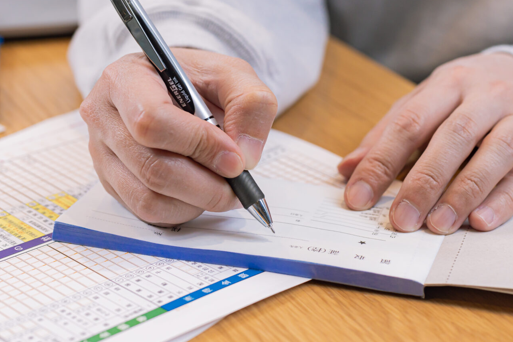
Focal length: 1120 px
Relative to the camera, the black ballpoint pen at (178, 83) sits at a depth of 52 cm.
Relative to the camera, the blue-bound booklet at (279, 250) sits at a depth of 50 cm.
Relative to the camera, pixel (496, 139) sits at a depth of 55 cm.
